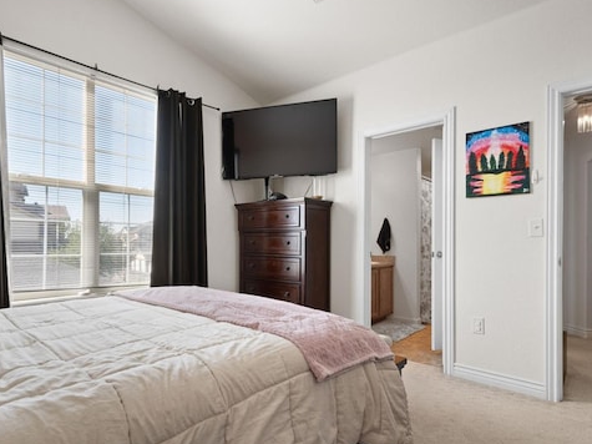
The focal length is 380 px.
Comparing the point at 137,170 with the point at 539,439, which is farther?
the point at 137,170

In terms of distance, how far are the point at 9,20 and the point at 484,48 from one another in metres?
3.31

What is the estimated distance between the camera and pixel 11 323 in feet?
4.71

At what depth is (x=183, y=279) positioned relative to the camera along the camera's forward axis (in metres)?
3.29

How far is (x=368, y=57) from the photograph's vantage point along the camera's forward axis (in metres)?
3.30

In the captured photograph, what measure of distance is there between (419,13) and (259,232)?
221 centimetres

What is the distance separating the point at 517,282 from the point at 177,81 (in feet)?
10.6

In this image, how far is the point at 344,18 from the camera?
291 centimetres

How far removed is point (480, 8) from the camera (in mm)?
2638

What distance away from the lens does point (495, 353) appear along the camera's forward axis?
8.81 feet

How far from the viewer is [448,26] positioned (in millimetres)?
2842

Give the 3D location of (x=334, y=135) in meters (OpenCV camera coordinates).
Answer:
(0.35, -0.79, 3.46)

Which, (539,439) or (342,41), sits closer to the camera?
(539,439)

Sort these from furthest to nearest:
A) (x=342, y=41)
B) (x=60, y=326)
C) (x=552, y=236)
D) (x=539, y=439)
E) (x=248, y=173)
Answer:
(x=248, y=173) → (x=342, y=41) → (x=552, y=236) → (x=539, y=439) → (x=60, y=326)

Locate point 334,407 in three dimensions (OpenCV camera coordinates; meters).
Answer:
(0.12, 0.58, 1.18)

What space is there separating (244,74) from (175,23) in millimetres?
799

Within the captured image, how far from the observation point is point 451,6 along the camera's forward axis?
266cm

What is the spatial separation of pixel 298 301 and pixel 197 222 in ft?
3.78

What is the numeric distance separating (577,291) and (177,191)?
14.1ft

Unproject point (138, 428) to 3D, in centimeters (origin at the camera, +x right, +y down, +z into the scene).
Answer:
(-34, 44, 79)

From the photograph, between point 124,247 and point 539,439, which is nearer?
point 539,439

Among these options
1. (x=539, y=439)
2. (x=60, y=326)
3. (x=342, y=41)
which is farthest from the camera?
(x=342, y=41)

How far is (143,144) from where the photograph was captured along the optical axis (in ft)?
10.9
